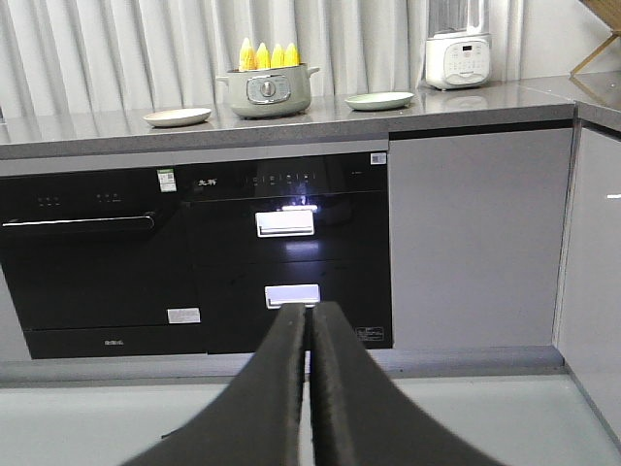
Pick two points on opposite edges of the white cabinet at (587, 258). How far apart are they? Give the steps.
Actual size ~ 67.4 cm
Opposite edges: (587, 128), (587, 397)
Apparent size = 397 - 128 = 269 px
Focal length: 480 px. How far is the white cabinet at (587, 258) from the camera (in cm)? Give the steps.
Depth = focal length * actual size / apparent size = 480 * 67.4 / 269 = 120.3 cm
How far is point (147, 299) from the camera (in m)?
1.490
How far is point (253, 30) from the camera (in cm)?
175.9
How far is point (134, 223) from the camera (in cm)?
138.3
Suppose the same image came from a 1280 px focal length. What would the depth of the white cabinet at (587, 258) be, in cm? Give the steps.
Depth = focal length * actual size / apparent size = 1280 * 67.4 / 269 = 320.7 cm
